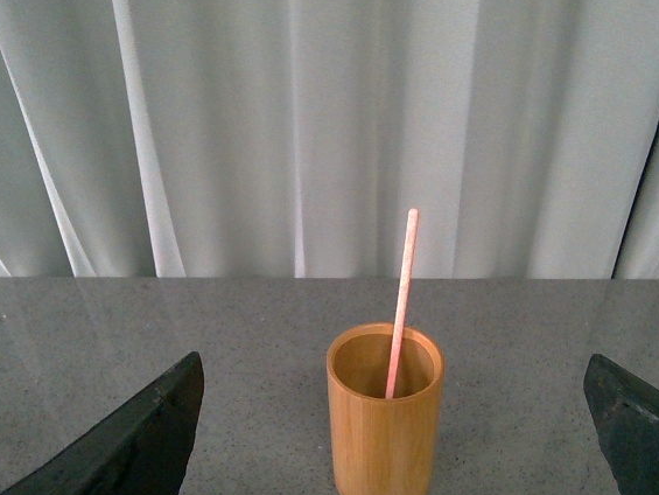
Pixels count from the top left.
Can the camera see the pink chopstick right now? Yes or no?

Yes.

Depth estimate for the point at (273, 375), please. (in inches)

19.7 in.

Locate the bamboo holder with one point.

(384, 444)

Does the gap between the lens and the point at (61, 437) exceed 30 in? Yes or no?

No.

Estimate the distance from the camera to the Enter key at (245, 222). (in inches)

This photo doesn't show any Enter key.

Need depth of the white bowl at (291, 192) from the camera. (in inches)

I'd need a view that shows the white bowl, and this one doesn't.

